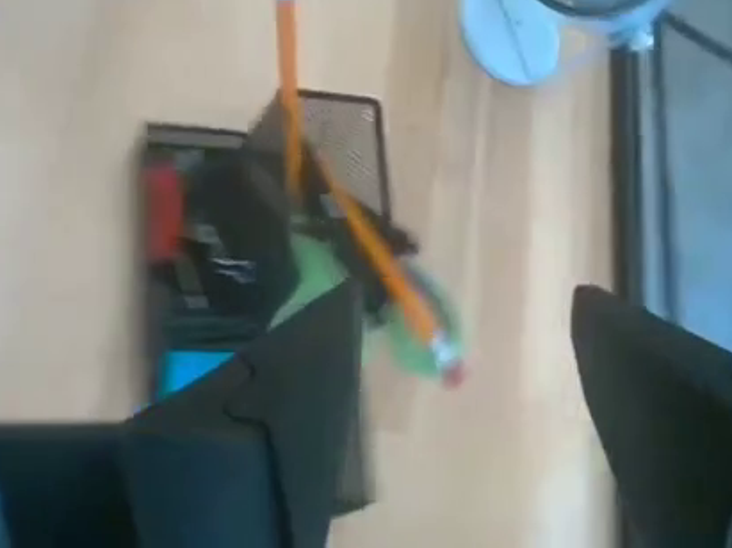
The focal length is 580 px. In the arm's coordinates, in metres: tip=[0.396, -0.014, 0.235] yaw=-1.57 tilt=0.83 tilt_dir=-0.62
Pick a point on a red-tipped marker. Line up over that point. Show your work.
Red-tipped marker: at (164, 210)
Where the gripper would land: (188, 371)
Error right in the picture ~ -0.027 m
Error up in the picture ~ 0.076 m
Picture right, in the arm's axes = (cos(yaw), sin(yaw)) = (cos(-1.57), sin(-1.57)) = (0.001, -1.000)
Picture up, in the arm's axes = (-sin(yaw), cos(yaw)) = (1.000, 0.001)
Move = error right * picture right + error up * picture up = -0.027 * (0.001, -1.000) + 0.076 * (1.000, 0.001) = (0.076, 0.027) m
New position = tip + move = (0.396, -0.014) + (0.076, 0.027) = (0.472, 0.013) m
Length of the move = sqrt(0.076**2 + 0.027**2) = 0.081 m
Lined up already (within 0.02 m)? 0.081 >= 0.02, so no
